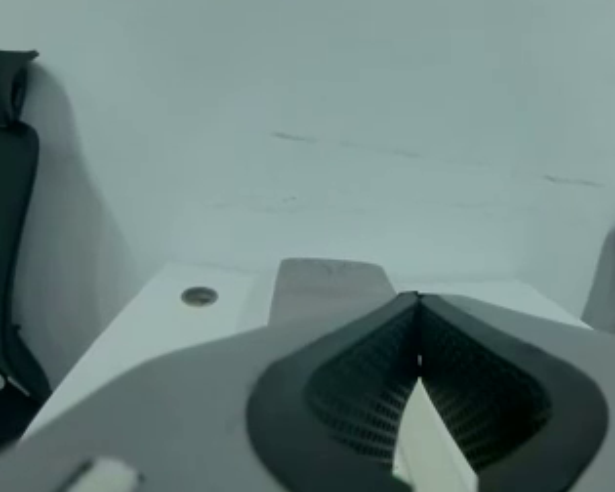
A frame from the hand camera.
Question: How much distance separates the camera from the grey lid located at column 327, row 280?
A. 361.2 cm B. 191.3 cm C. 53.7 cm D. 101.3 cm
Answer: C. 53.7 cm

Question: Depth estimate for the spot at pixel column 319, row 28, please.
A. 52.5 cm B. 31.3 cm C. 18.7 cm
Answer: A. 52.5 cm

Question: Distance from camera to the spot at pixel column 578, row 94: does it exceed 30 cm?
A. No B. Yes
Answer: B. Yes

Question: The spot at pixel column 506, row 227 — depth?
A. 67.7 cm B. 30.9 cm
Answer: A. 67.7 cm

Question: Find the distance between the grey lid located at column 327, row 280 and the spot at pixel column 319, row 28.
A. 8.7 cm B. 15.7 cm C. 51.1 cm D. 28.3 cm
Answer: C. 51.1 cm

